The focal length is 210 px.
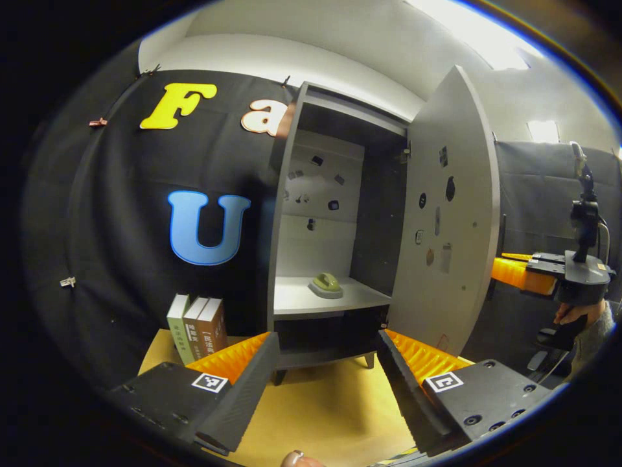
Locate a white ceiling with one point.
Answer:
[367,39]

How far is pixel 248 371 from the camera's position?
87 millimetres

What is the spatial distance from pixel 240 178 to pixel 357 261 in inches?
24.00

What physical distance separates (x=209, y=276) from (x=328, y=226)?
53.8cm

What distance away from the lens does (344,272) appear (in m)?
0.846

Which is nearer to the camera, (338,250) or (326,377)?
(326,377)

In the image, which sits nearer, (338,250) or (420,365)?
(420,365)

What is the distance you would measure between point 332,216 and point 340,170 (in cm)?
22.1

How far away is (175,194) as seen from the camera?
0.663 meters

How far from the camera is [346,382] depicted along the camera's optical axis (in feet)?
1.617

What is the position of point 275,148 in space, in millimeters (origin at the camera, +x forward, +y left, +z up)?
(597, 117, 301)

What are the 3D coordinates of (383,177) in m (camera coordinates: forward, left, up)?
(0.679, -0.253, 0.228)

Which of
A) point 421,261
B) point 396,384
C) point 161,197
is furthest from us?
point 161,197

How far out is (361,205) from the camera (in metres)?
0.816

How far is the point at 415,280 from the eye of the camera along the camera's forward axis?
46.4 cm

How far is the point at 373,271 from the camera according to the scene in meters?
0.692

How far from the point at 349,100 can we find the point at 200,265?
0.838 metres

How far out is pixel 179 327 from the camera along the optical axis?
39.9 centimetres
